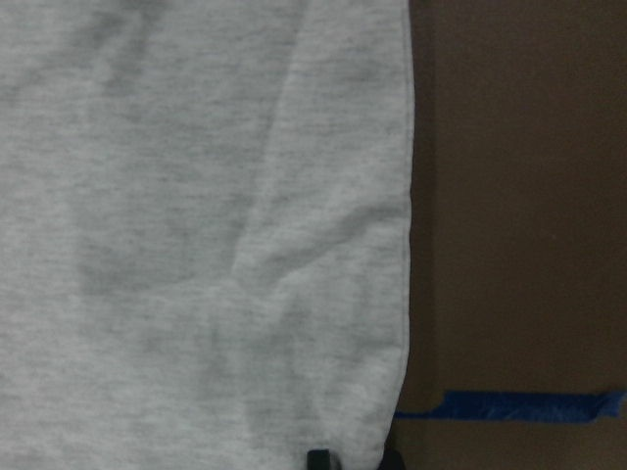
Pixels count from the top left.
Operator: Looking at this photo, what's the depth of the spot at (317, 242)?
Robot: approximately 14.3 centimeters
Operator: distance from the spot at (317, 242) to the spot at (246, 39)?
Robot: approximately 6.6 centimeters
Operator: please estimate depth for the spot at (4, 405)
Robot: approximately 15.9 centimeters
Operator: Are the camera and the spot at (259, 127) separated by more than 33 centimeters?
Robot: nope
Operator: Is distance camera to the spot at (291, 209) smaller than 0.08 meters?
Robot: nope
